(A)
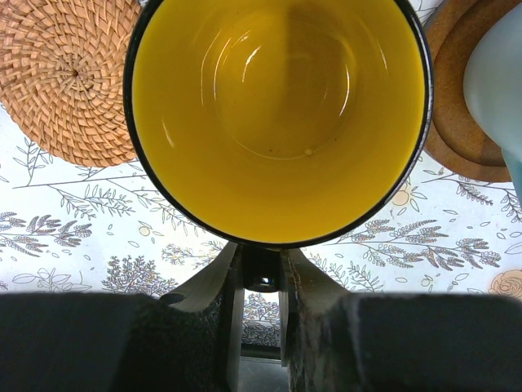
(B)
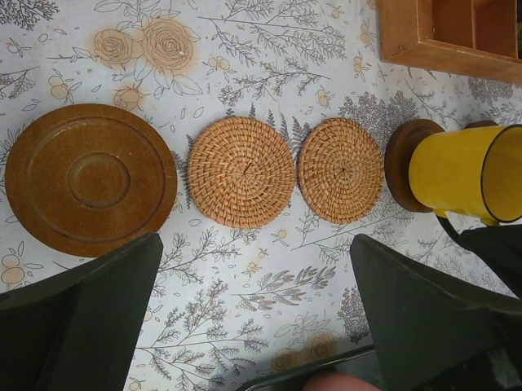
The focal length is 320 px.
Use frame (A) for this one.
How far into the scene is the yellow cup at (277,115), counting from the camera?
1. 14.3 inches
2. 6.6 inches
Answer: 2. 6.6 inches
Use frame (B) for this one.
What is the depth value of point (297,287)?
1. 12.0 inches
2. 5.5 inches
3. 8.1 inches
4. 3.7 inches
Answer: 1. 12.0 inches
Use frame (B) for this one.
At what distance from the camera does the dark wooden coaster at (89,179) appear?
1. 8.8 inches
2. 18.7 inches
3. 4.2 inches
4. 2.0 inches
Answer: 1. 8.8 inches
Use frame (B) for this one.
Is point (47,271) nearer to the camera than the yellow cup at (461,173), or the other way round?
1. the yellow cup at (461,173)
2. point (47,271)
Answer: 2. point (47,271)
